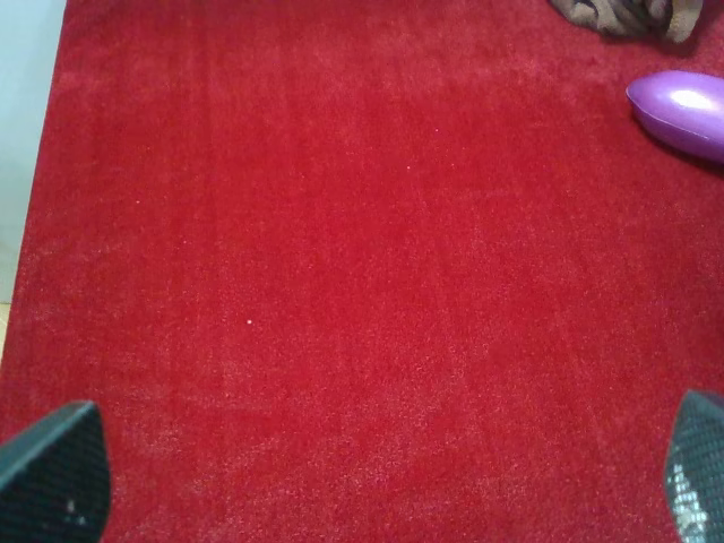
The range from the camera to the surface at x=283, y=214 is 41.3 centimetres.
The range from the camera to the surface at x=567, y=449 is 32.9 centimetres.
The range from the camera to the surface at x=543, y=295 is 38.0 centimetres.
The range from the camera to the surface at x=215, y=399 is 34.2 centimetres.
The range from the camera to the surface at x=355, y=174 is 43.3 centimetres.
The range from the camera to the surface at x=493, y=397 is 34.4 centimetres.
